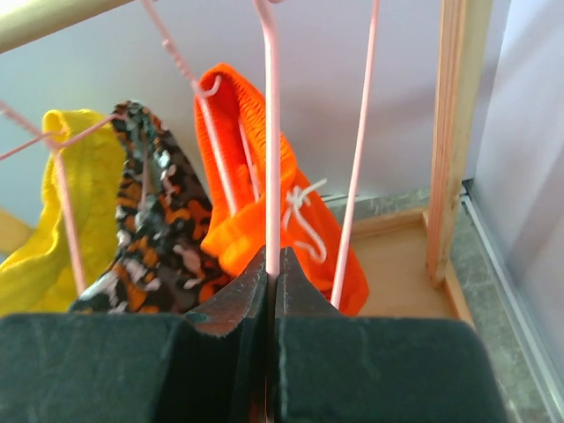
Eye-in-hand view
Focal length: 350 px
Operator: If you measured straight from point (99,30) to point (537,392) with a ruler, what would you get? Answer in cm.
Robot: 78.5 centimeters
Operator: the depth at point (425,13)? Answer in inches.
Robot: 17.6 inches
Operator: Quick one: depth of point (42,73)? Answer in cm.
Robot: 50.6 centimeters
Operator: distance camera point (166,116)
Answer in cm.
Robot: 58.0 centimeters
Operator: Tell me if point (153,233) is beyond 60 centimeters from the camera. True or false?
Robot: False
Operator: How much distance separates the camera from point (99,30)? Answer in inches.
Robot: 18.5 inches
